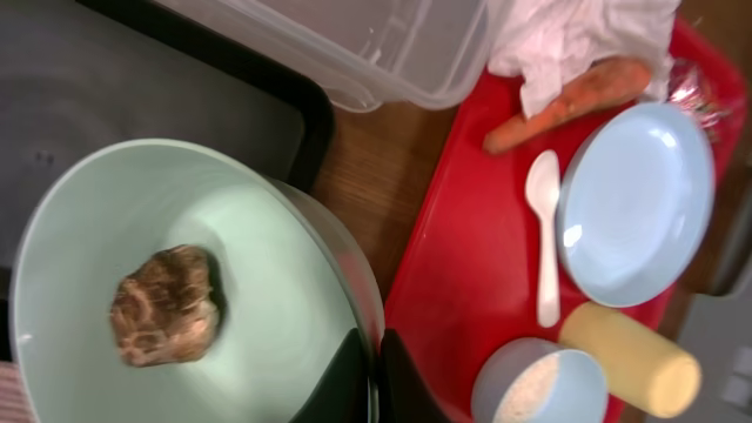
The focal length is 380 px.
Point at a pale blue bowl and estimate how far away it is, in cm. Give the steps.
Location: (636, 205)
Endpoints: (617, 306), (653, 104)
Size in pixels = sqrt((653 - 617)^2 + (306 - 104)^2) = 205 px
Physical size ≈ 18.4 cm
Depth = focal length * physical size / size in pixels = 380 * 18.4 / 205 = 34.1 cm
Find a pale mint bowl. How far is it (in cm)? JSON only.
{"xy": [158, 194], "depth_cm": 12.0}
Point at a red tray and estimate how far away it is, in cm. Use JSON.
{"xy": [461, 303], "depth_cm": 31.3}
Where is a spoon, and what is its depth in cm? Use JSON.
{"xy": [544, 183], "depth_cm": 30.6}
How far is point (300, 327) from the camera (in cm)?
13.5
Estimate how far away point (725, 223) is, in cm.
42.1
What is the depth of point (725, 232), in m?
0.42
